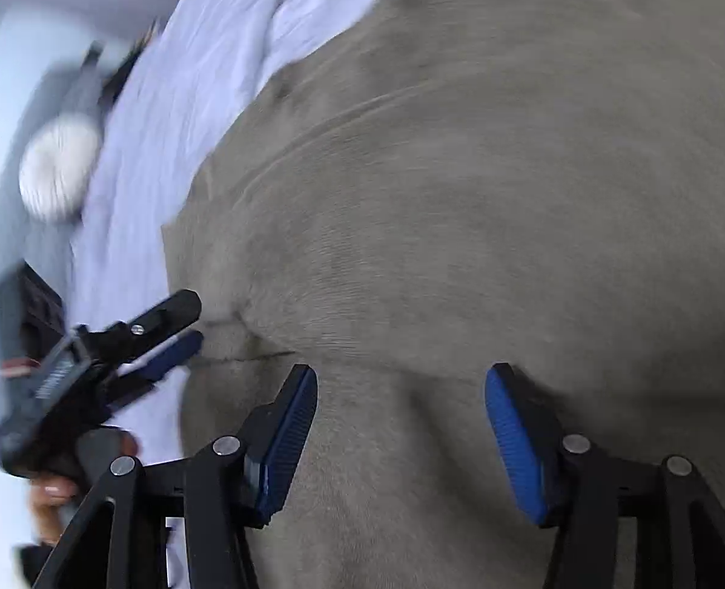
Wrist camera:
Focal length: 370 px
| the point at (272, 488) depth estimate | 8 cm |
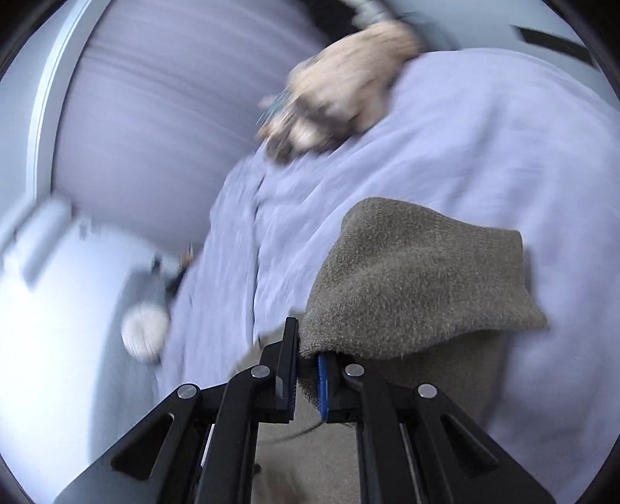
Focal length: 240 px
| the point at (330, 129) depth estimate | 44 cm |
